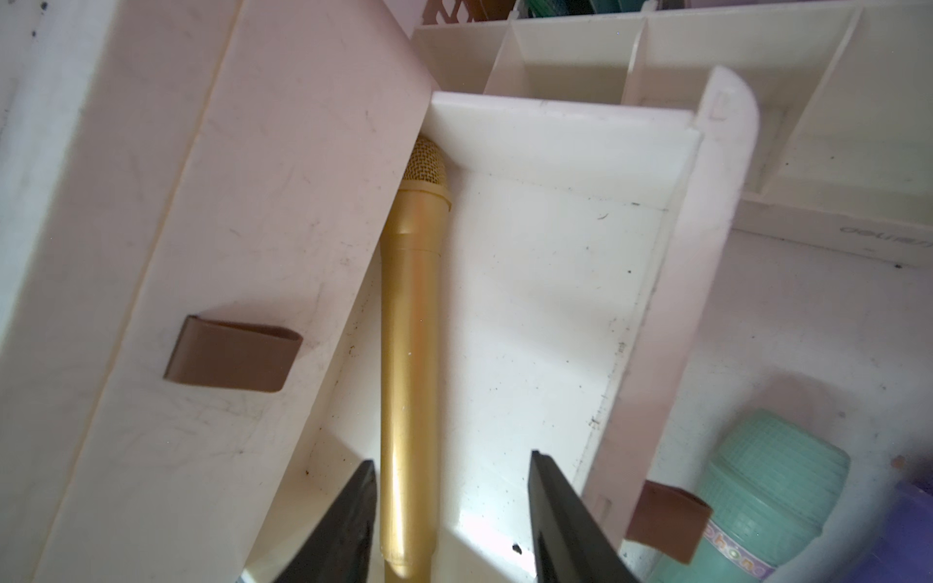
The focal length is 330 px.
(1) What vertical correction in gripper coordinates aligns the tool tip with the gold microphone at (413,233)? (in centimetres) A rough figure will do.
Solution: 3 centimetres up.
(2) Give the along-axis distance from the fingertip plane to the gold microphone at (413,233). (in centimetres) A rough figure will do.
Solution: 11 centimetres.
